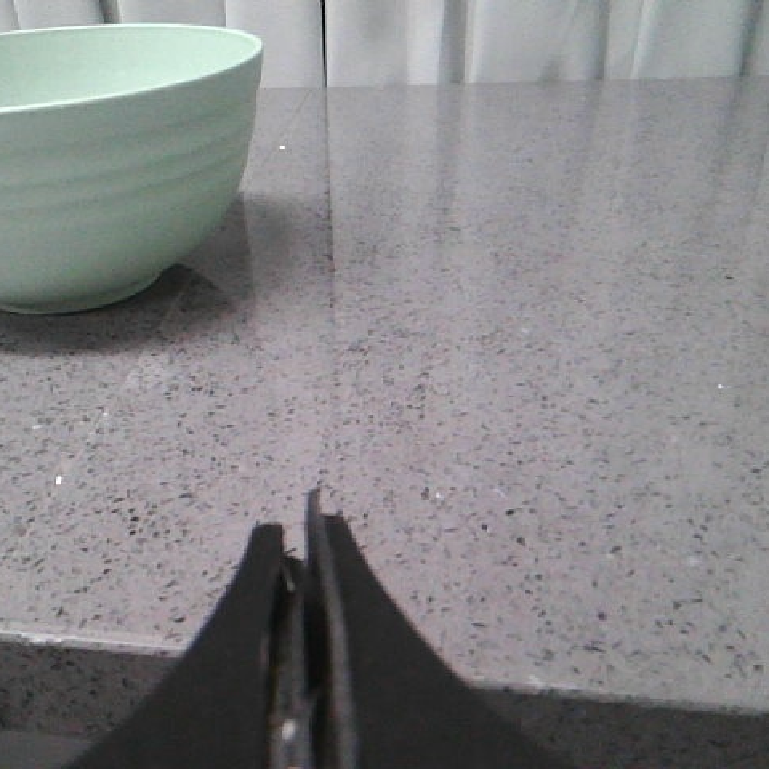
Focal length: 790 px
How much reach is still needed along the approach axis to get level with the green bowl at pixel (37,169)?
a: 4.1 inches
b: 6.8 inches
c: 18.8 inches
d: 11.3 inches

b

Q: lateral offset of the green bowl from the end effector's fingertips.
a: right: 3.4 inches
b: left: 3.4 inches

b

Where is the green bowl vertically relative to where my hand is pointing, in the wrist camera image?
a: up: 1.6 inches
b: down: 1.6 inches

a

